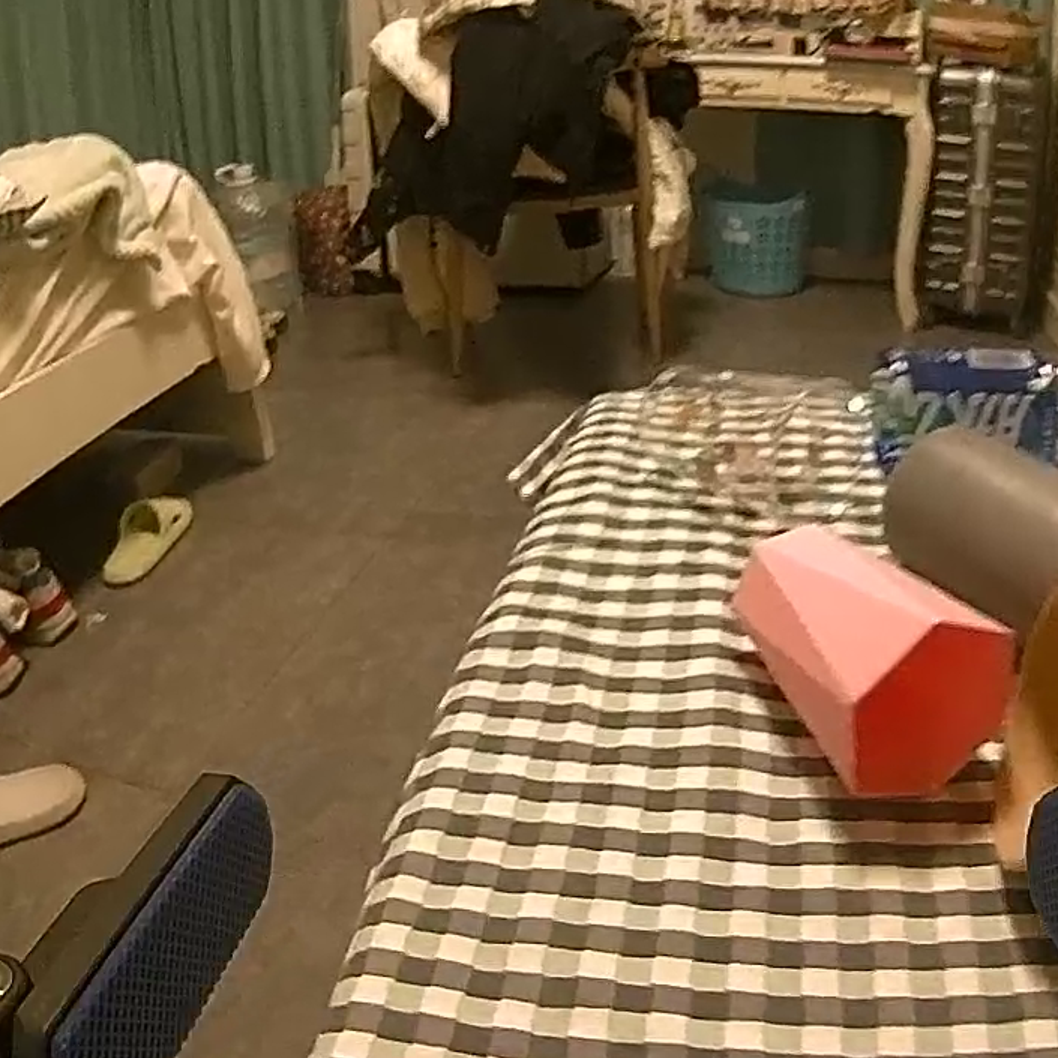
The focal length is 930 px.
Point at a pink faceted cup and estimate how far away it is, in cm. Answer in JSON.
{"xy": [869, 676], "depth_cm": 26.2}
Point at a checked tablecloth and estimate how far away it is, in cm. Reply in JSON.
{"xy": [682, 998], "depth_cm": 22.4}
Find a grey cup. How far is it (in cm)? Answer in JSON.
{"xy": [997, 518], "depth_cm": 33.4}
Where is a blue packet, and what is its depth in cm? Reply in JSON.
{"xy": [974, 398], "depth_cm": 43.9}
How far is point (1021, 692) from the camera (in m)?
0.285
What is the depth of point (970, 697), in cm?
27.4
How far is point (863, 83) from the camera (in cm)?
211.7
